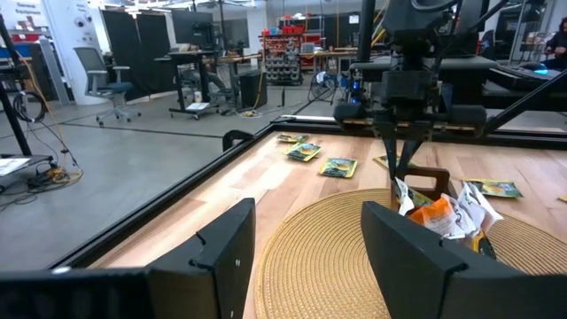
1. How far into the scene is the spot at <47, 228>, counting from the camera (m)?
1.72 m.
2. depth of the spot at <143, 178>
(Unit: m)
2.20 m.
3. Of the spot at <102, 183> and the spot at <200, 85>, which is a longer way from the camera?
The spot at <200, 85>.
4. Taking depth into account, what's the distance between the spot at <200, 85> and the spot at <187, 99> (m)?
0.29 m.
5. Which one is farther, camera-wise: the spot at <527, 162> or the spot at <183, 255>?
The spot at <527, 162>.
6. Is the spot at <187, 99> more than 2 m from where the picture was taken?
Yes.
